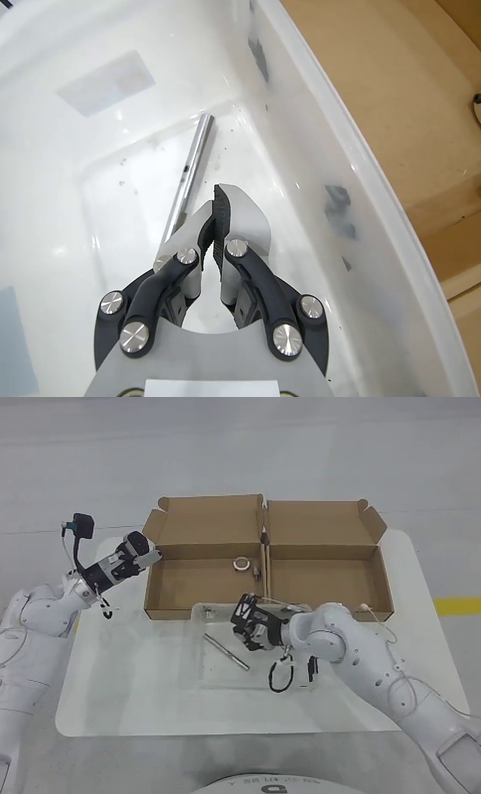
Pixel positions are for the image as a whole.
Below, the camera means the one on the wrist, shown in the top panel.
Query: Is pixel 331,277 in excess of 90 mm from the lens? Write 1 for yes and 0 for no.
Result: 1
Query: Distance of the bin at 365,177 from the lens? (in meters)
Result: 0.076
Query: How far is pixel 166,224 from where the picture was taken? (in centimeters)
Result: 17.4
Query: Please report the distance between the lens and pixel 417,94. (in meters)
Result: 0.176
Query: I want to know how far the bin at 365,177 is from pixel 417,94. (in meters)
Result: 0.164
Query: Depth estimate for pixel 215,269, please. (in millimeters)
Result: 164
